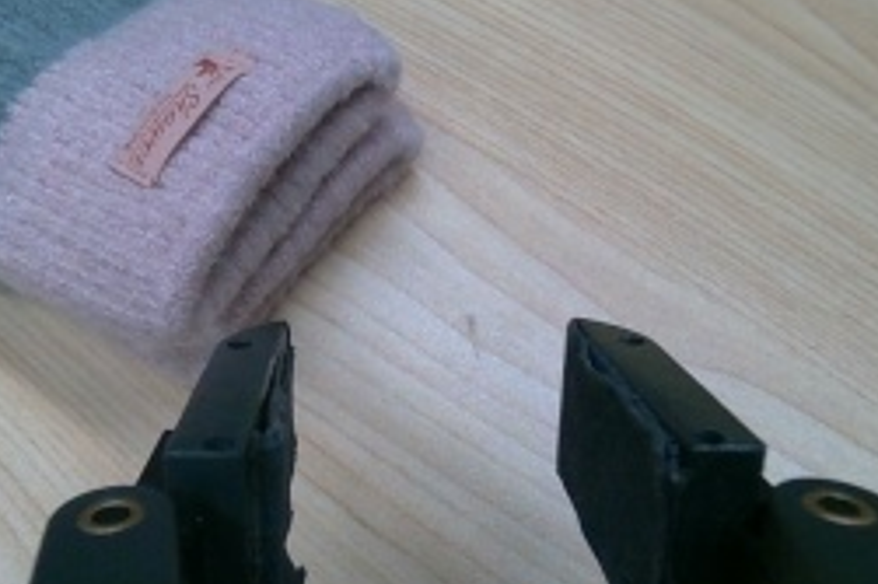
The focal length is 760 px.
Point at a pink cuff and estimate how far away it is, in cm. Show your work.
Pixel: (155, 155)
Edge pixels: (48, 302), (333, 9)
Size in pixels = √((333 - 48)² + (302 - 9)²) = 409 px
Actual size ≈ 7.8 cm
Depth = focal length · actual size / size in pixels = 760 · 7.8 / 409 = 14.5 cm
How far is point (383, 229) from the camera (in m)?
0.173
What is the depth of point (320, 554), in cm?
14.4
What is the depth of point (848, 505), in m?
0.068
